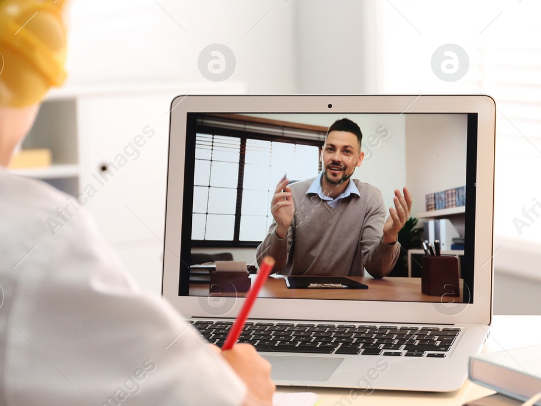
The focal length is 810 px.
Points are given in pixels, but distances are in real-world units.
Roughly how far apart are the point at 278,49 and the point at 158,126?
27.7 inches

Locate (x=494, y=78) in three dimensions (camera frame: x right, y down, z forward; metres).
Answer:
(0.66, -0.37, 2.37)

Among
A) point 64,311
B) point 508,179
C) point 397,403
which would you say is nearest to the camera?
point 64,311

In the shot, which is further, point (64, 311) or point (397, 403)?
point (397, 403)

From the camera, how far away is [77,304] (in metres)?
0.49

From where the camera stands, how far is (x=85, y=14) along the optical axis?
2814 mm

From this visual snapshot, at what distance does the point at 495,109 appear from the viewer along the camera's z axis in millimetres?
1117

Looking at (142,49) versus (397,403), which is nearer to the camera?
(397,403)

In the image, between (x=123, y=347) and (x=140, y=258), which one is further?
(x=140, y=258)

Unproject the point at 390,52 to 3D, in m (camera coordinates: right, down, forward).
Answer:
(0.40, -0.50, 2.68)

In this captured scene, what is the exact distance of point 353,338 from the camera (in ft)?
3.46

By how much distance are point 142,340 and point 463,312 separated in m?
0.70

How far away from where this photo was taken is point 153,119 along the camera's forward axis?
2.57m

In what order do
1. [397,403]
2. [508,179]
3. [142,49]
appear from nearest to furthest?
[397,403] < [508,179] < [142,49]

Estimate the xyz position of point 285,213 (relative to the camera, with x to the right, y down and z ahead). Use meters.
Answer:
(0.02, 0.01, 1.16)

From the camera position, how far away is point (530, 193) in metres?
2.28

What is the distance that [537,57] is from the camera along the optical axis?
221 centimetres

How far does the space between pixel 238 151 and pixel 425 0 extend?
1570 millimetres

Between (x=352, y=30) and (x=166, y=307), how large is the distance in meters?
2.38

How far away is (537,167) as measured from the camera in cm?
225

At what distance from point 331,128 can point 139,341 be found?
728 mm

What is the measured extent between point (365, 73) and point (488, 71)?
1.60 feet

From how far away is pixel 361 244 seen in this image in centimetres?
112
